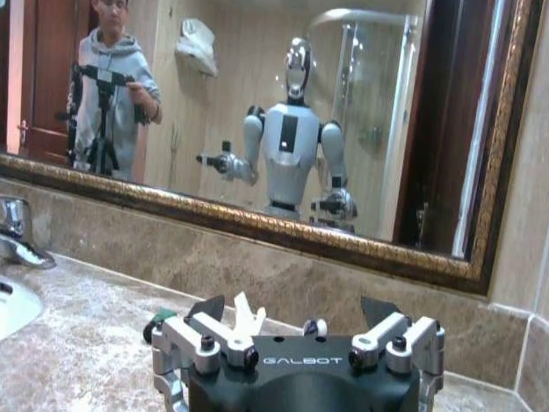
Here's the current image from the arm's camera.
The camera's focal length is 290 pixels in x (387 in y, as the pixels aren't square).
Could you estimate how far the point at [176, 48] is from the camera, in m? 2.415 m
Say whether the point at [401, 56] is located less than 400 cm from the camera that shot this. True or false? True
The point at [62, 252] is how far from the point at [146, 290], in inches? 10.9 in
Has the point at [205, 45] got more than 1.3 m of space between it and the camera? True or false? True
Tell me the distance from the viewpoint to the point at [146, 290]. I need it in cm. 67.1 cm
